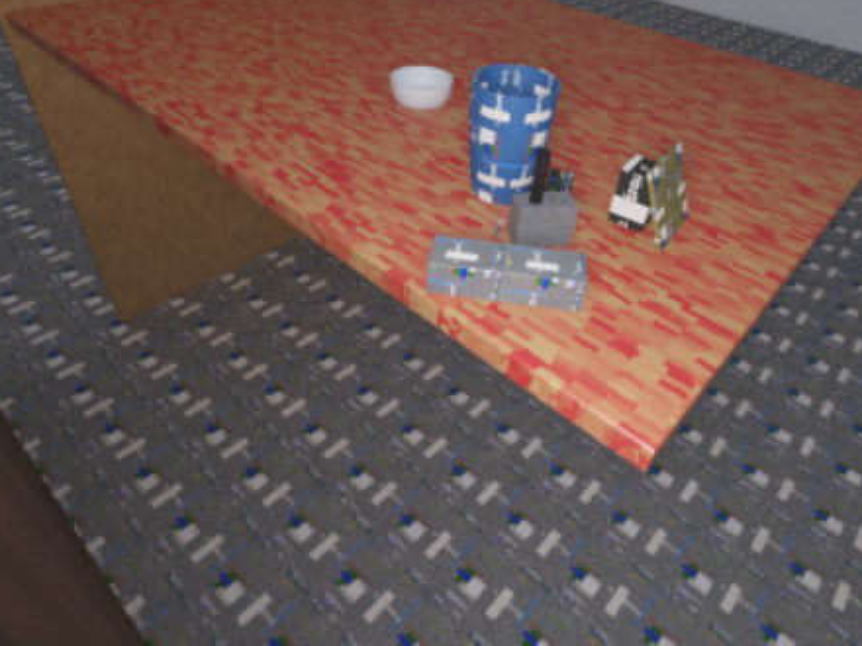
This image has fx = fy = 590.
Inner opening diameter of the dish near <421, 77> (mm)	94
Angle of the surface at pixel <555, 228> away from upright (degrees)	0
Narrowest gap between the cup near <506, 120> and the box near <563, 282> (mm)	123
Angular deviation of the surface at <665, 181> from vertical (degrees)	23
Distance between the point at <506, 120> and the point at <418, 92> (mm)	300
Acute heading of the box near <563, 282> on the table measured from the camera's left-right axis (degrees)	8
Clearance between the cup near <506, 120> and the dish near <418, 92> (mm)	197
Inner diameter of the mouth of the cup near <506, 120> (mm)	94
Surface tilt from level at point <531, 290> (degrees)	90
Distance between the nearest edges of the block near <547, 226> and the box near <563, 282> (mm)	43
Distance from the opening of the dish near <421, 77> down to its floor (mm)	29
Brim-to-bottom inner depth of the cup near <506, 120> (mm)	136
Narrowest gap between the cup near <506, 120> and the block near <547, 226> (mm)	46
